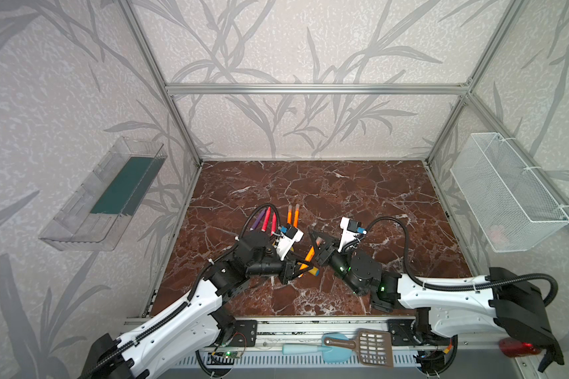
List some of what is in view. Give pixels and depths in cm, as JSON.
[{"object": "small circuit board", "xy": [228, 354], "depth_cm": 71.8}]
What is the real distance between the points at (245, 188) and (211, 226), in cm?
22.4
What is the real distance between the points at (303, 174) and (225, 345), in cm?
72.9
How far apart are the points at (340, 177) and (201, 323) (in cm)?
79.4
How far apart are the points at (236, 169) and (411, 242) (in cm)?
84.7
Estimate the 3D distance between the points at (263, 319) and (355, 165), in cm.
78.8
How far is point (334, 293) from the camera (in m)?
0.834
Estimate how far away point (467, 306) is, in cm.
47.6
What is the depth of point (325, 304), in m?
0.809
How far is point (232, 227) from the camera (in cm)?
99.3
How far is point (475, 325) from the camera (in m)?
0.530
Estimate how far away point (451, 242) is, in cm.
96.0
